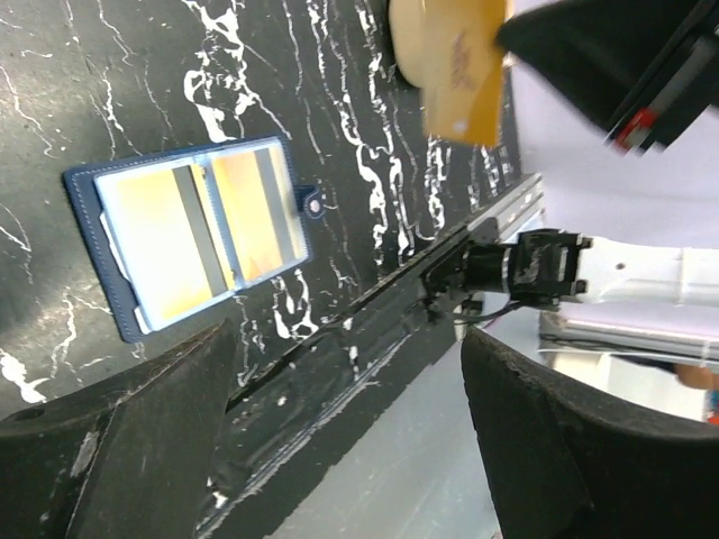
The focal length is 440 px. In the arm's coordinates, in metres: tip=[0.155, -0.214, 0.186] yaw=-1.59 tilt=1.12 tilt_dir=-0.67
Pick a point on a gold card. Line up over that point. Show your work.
Gold card: pixel (463, 67)
Where the gripper would land: (129, 291)
Offset right in the image ≈ 0.132 m
Offset up in the image ≈ 0.132 m
Image right, in the arm's axes = (cos(yaw), sin(yaw)) = (cos(-1.59), sin(-1.59)) = (-0.019, -1.000)
Image up, in the arm's axes = (-sin(yaw), cos(yaw)) = (1.000, -0.019)
Move = offset right * image right + offset up * image up = 0.132 * (-0.019, -1.000) + 0.132 * (1.000, -0.019) = (0.129, -0.135) m
Target = tip + move = (0.155, -0.214) + (0.129, -0.135) = (0.284, -0.349) m
Distance to move = sqrt(0.129^2 + (-0.135)^2) = 0.187 m
Already lined up (within 0.02 m)? 0.187 >= 0.02, so no
